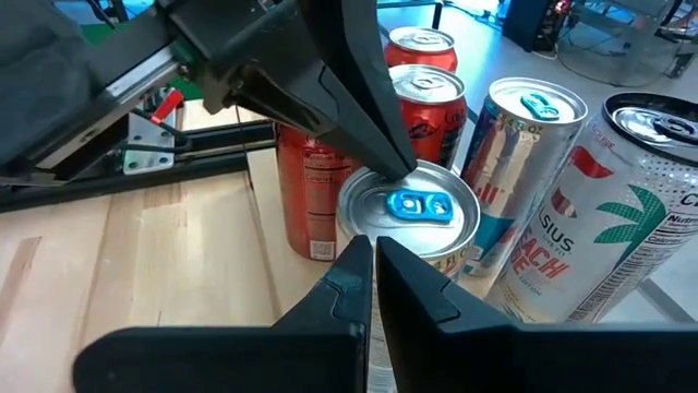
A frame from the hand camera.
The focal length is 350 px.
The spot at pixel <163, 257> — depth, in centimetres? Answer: Estimated at 32 centimetres.
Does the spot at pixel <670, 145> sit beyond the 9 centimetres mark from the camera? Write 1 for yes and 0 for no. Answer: 1
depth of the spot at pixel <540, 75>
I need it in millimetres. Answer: Estimated at 2547 millimetres.
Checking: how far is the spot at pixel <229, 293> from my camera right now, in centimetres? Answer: About 30 centimetres from the camera.
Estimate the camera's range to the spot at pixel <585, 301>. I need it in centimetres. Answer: 17 centimetres, roughly.
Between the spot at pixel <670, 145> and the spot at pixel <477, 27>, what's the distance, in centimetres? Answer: Looks like 365 centimetres.
